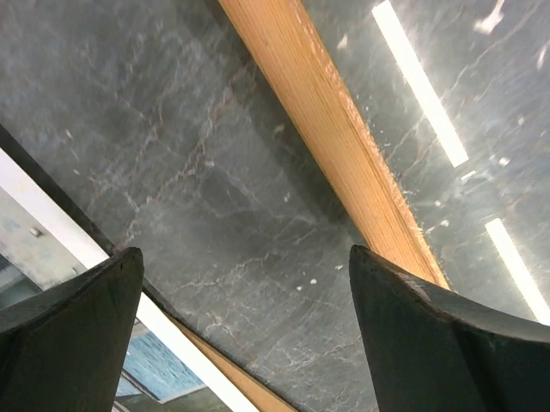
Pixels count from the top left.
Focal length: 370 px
Could you figure out which of the spot at pixel (453, 321) and the spot at pixel (419, 204) is farther away?
Answer: It would be the spot at pixel (419, 204).
how far away is the spot at pixel (297, 259) from the camera in this shot
Answer in inches.
Answer: About 6.5 inches.
Which sits in front relative to the camera, the spot at pixel (548, 291) or the spot at pixel (85, 336)?
Answer: The spot at pixel (85, 336) is closer to the camera.
What is the Euclidean distance between the spot at pixel (132, 39) and the spot at pixel (297, 259) in inches?
Answer: Estimated: 4.3 inches.
depth check: the spot at pixel (132, 39) beyond the spot at pixel (118, 194)?
Answer: No.
